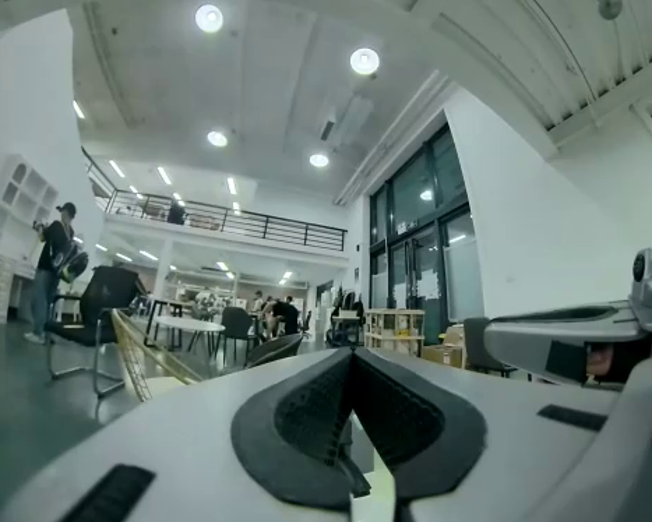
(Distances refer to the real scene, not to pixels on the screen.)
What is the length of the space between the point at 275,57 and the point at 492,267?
5.383m

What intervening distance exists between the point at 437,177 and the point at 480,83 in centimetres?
288.3

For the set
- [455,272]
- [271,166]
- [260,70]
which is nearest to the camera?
[455,272]

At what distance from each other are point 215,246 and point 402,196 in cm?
496.2

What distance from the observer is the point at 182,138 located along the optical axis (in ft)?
17.080

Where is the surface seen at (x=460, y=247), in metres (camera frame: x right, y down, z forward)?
(2.119, -0.186, 2.930)

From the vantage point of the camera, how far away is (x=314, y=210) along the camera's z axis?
6.768 meters

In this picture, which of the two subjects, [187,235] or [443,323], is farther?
[187,235]

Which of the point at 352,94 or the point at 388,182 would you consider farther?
the point at 388,182

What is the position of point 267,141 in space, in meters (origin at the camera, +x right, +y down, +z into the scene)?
(-1.756, -3.399, 5.456)

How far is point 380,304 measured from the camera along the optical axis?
5.027 meters

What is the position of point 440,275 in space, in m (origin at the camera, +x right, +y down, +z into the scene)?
(1.905, 0.271, 3.208)

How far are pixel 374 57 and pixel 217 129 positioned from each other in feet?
15.031

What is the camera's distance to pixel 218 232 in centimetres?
536.5

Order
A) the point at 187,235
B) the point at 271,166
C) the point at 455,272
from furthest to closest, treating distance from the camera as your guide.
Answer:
the point at 271,166 → the point at 187,235 → the point at 455,272

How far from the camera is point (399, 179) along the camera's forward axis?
4.858 meters

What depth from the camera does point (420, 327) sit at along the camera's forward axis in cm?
228.5

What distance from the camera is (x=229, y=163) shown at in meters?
6.082

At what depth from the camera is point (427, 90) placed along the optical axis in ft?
9.109

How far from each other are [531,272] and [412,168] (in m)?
3.613

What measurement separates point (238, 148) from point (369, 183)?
410.6 centimetres

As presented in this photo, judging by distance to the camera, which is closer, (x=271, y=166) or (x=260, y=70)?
(x=260, y=70)

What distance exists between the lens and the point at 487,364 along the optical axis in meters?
1.227
